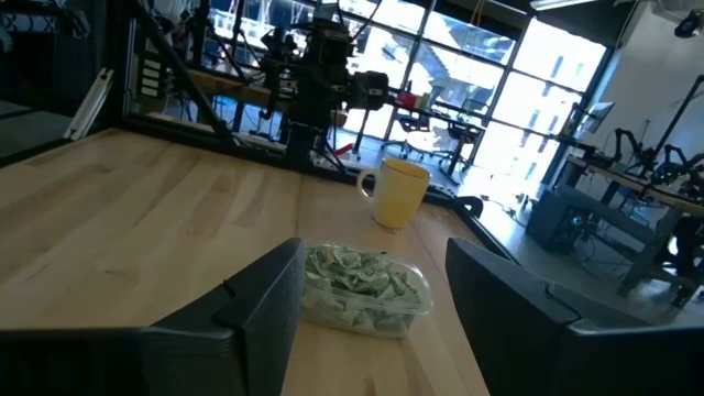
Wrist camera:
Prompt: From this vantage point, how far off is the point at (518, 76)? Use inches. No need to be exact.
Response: Close to 179 inches.

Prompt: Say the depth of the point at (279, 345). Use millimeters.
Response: Approximately 80 millimeters.

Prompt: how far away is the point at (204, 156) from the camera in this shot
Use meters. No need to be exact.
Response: Roughly 0.69 meters.

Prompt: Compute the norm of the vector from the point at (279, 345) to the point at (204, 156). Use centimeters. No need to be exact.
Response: The distance is about 67 centimeters.

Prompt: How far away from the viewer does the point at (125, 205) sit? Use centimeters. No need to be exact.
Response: Depth: 45 centimeters.

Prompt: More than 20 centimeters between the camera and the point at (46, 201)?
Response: Yes

